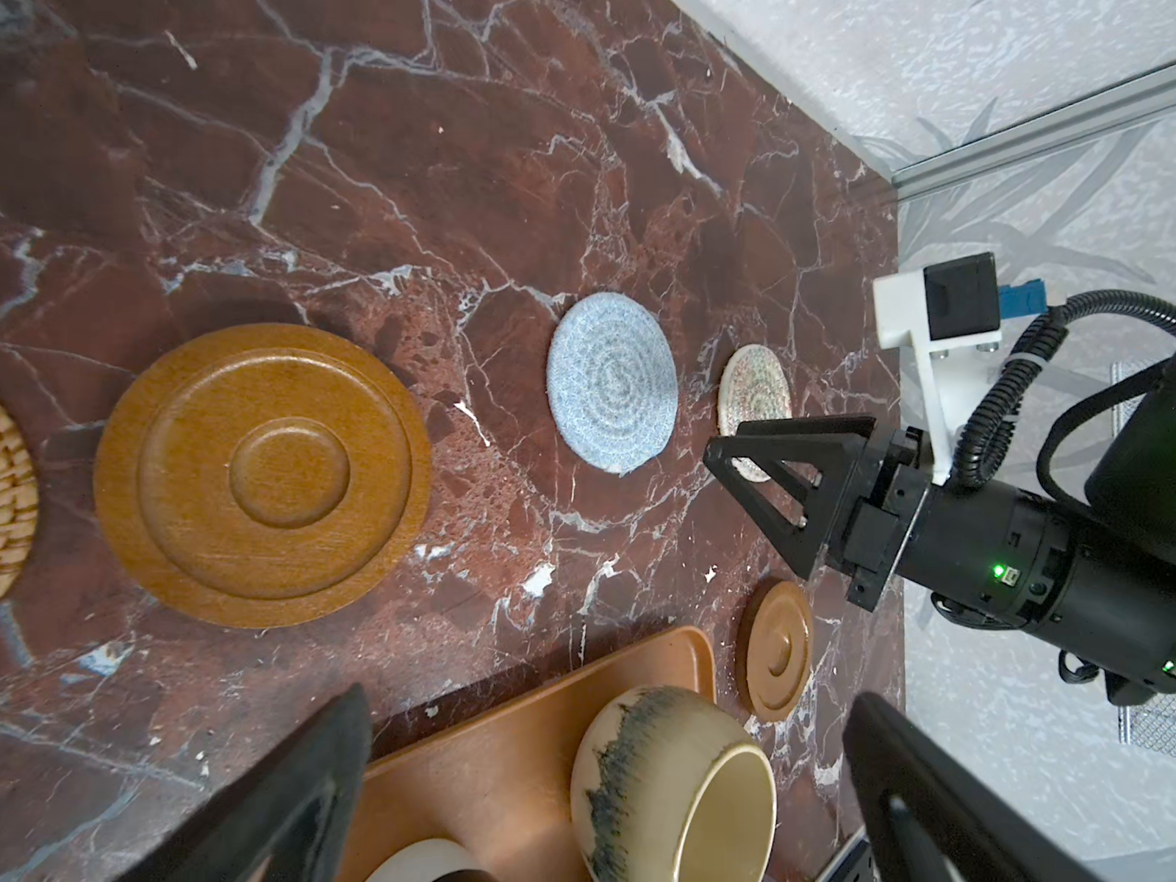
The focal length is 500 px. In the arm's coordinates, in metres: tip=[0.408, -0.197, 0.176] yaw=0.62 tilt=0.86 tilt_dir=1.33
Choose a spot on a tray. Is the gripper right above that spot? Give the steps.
Tray: at (478, 785)
Going straight down, the gripper lands at: (361, 586)
Offset right in the picture ≈ 0.060 m
Offset up in the picture ≈ -0.103 m
Picture right, in the arm's axes = (cos(yaw), sin(yaw)) = (cos(0.62), sin(0.62)) = (0.814, 0.581)
Picture up, in the arm's axes = (-sin(yaw), cos(yaw)) = (-0.581, 0.814)
Move = offset right × picture right + offset up × picture up = 0.060 × (0.814, 0.581) + (-0.103) × (-0.581, 0.814) = (0.109, -0.049) m
Target = tip + move = (0.408, -0.197) + (0.109, -0.049) = (0.517, -0.246) m
Length of the move = √(0.109² + (-0.049)²) = 0.120 m
Lined up (within 0.02 m)? 0.120 ≥ 0.02, so no
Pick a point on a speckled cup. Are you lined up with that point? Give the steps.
Speckled cup: at (674, 779)
Going straight down, the gripper lands at: (361, 586)
Offset right in the picture ≈ 0.119 m
Offset up in the picture ≈ -0.090 m
Picture right, in the arm's axes = (cos(yaw), sin(yaw)) = (cos(0.62), sin(0.62)) = (0.814, 0.581)
Picture up, in the arm's axes = (-sin(yaw), cos(yaw)) = (-0.581, 0.814)
Move = offset right × picture right + offset up × picture up = 0.119 × (0.814, 0.581) + (-0.090) × (-0.581, 0.814) = (0.149, -0.004) m
Target = tip + move = (0.408, -0.197) + (0.149, -0.004) = (0.557, -0.201) m
Length of the move = √(0.149² + (-0.004)²) = 0.149 m
Lined up (within 0.02 m)? 0.149 ≥ 0.02, so no
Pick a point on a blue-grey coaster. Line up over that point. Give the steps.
Blue-grey coaster: at (610, 353)
Going straight down, the gripper lands at: (361, 586)
Offset right in the picture ≈ 0.142 m
Offset up in the picture ≈ 0.113 m
Picture right, in the arm's axes = (cos(yaw), sin(yaw)) = (cos(0.62), sin(0.62)) = (0.814, 0.581)
Picture up, in the arm's axes = (-sin(yaw), cos(yaw)) = (-0.581, 0.814)
Move = offset right × picture right + offset up × picture up = 0.142 × (0.814, 0.581) + 0.113 × (-0.581, 0.814) = (0.050, 0.174) m
Target = tip + move = (0.408, -0.197) + (0.050, 0.174) = (0.458, -0.023) m
Length of the move = √(0.050² + 0.174²) = 0.181 m
Already lined up (within 0.02 m)? 0.181 ≥ 0.02, so no
